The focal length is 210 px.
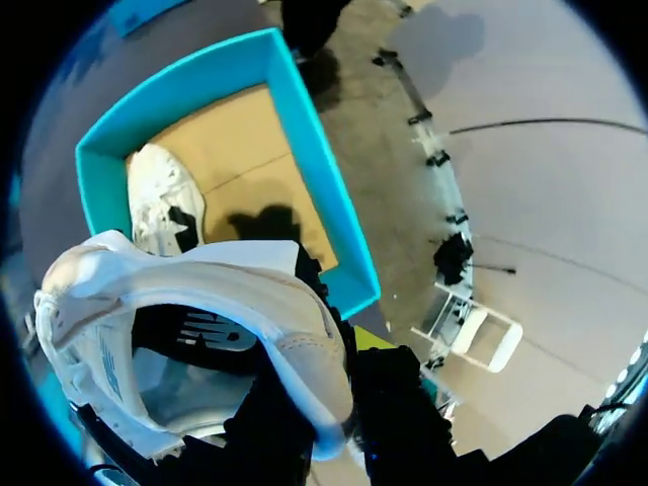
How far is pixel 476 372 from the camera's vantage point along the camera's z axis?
1395 millimetres

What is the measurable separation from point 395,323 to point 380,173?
3.661ft

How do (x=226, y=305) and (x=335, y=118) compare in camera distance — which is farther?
(x=335, y=118)

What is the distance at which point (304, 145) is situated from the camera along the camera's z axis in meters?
0.247

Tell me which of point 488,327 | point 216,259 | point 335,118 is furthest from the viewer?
point 488,327

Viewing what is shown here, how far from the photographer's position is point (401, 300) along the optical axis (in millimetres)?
1525

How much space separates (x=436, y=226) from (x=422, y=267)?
0.331 metres

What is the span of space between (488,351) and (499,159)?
1.558m

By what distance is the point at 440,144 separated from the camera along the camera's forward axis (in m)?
1.250

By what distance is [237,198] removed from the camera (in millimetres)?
301

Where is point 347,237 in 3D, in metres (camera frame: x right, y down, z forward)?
(0.012, -0.014, 0.268)

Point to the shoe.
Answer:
(192,305)

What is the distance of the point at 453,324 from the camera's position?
75.05 inches

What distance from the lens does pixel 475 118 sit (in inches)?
33.62

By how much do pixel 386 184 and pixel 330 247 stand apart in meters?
1.009

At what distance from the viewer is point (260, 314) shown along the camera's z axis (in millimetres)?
75

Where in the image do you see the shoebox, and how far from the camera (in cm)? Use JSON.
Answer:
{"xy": [314, 172], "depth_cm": 26.3}

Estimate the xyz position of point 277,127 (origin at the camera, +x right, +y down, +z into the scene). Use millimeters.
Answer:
(-97, -196, 293)
